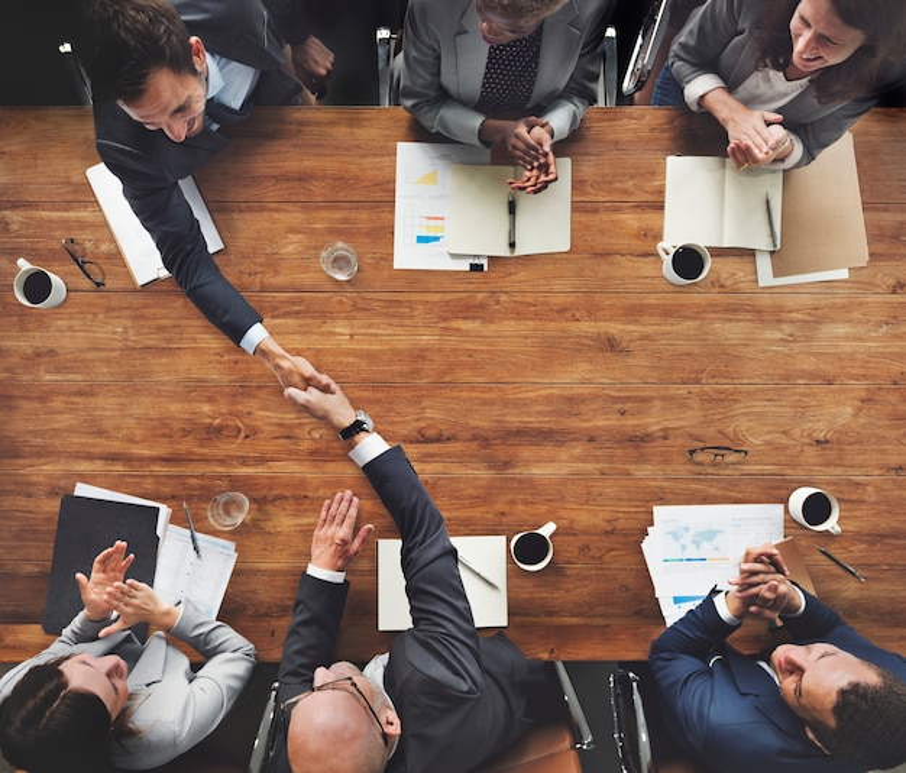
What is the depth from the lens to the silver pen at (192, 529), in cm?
165.2
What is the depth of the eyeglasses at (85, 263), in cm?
169.8
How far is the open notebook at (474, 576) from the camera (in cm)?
165.2
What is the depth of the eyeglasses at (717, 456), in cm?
168.7
